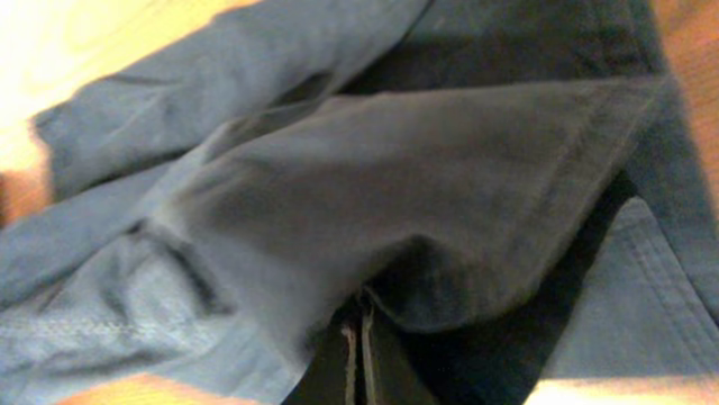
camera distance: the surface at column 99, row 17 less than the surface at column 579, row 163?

no

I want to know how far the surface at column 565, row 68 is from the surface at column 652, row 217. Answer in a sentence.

In the real scene, the surface at column 565, row 68 and the surface at column 652, row 217 are separated by 7.6 cm, point to point.

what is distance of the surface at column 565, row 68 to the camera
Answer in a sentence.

The surface at column 565, row 68 is at a depth of 17.0 cm.

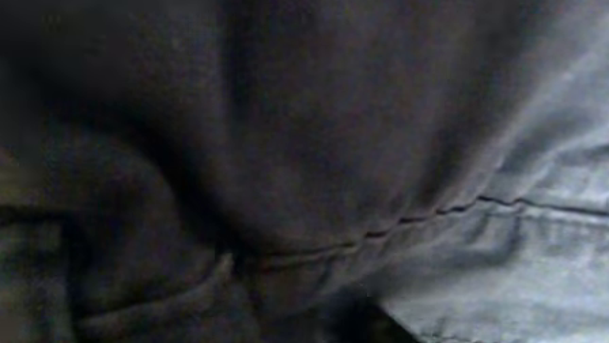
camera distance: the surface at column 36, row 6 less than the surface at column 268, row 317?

yes

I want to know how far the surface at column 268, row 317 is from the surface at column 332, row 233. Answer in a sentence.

In the real scene, the surface at column 268, row 317 and the surface at column 332, row 233 are separated by 2.3 cm, point to point.

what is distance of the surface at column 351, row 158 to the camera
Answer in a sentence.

The surface at column 351, row 158 is at a depth of 9.9 cm.

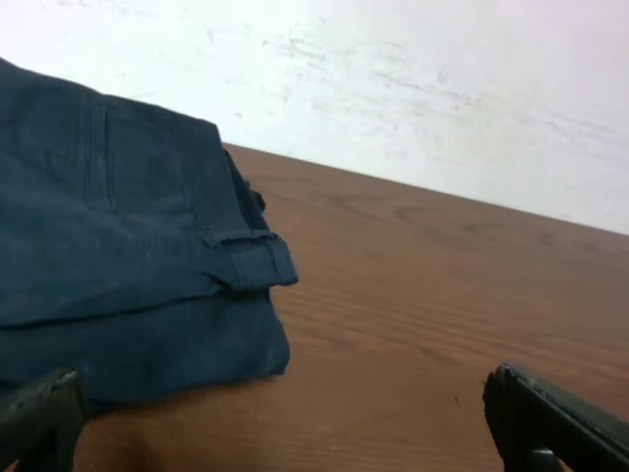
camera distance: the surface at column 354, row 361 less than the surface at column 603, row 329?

yes

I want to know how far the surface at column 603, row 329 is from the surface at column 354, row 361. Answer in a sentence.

In the real scene, the surface at column 603, row 329 and the surface at column 354, row 361 are separated by 33.1 cm, point to point.

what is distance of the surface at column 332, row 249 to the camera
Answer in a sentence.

The surface at column 332, row 249 is at a depth of 44.5 cm.

